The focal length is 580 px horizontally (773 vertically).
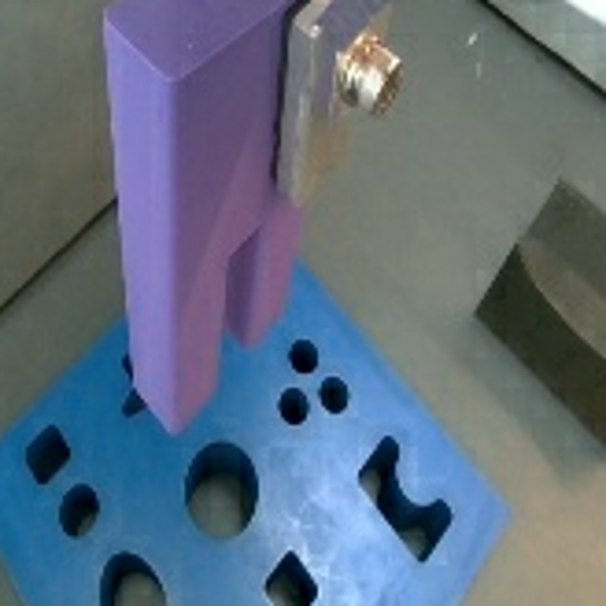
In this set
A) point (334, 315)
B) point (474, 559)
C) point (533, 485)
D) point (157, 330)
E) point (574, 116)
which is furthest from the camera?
point (574, 116)

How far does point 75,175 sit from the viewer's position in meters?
0.44

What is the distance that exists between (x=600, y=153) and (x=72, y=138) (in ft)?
1.51

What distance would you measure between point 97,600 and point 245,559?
3.26 inches

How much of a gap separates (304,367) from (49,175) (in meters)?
0.22

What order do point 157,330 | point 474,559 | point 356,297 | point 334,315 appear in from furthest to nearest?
point 356,297 → point 334,315 → point 474,559 → point 157,330

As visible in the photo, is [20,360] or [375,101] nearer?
[375,101]

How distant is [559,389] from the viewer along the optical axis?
1.461ft

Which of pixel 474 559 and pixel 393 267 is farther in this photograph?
pixel 393 267

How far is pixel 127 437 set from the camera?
34.8cm

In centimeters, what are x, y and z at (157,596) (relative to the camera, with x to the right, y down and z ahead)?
(-9.2, 13.9, 36.6)

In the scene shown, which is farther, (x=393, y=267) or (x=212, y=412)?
(x=393, y=267)

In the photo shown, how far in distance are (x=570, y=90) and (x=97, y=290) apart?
0.46 m

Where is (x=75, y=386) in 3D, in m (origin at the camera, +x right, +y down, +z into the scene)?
(-0.143, 0.040, 0.354)

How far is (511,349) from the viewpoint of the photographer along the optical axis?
1.506 ft

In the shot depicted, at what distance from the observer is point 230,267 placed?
18.3 centimetres

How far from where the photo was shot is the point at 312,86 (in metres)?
0.12

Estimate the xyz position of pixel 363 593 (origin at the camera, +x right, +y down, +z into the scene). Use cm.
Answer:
(3.2, 12.0, 33.5)

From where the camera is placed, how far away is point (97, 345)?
1.201 feet

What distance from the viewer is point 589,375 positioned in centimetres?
41.6

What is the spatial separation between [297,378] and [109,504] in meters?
0.13

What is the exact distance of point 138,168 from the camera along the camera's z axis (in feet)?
0.41

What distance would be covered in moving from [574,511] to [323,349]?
19.1 cm
